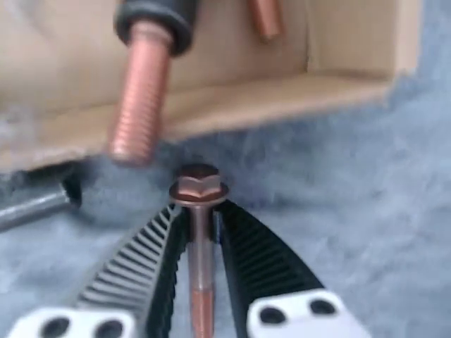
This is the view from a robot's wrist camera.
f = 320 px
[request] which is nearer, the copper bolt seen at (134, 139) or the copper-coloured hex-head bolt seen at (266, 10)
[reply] the copper bolt
